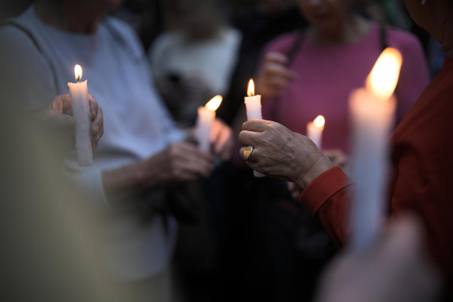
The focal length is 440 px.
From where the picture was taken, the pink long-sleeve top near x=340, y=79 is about 114.2 centimetres away.
